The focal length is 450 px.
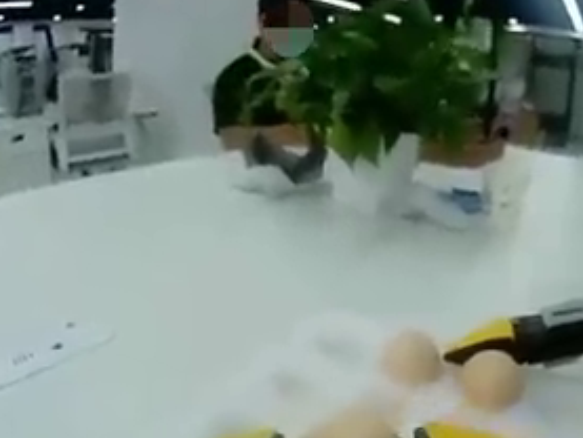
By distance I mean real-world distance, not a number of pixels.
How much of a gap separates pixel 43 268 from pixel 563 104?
19.385ft

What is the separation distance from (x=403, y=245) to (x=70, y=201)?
587 mm

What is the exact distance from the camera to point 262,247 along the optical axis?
560 millimetres

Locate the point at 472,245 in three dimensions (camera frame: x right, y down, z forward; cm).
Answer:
(24.5, 3.6, 57.2)

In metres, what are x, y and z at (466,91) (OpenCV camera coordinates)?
(0.261, -0.195, 0.622)

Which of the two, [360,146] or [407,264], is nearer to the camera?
[407,264]

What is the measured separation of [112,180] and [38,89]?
2.496 meters

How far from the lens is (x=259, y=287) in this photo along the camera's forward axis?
45.3 centimetres

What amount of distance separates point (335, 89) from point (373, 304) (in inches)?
12.52

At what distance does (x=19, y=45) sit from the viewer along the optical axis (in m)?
4.188

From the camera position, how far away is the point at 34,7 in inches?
160.06

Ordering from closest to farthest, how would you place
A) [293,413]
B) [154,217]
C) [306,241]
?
[293,413] < [306,241] < [154,217]

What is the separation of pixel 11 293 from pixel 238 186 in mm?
502

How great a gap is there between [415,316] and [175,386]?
0.223 m

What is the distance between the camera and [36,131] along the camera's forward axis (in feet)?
7.330

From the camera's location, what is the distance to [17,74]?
103.66 inches

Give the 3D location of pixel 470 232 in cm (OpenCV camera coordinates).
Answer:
(26.3, 2.0, 62.2)

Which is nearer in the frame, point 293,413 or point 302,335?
point 293,413

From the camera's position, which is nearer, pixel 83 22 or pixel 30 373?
pixel 30 373

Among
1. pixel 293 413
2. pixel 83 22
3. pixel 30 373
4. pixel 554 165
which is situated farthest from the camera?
pixel 83 22

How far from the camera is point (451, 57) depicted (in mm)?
596

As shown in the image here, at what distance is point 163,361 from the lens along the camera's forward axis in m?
0.328

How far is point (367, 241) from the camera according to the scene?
22.89 inches
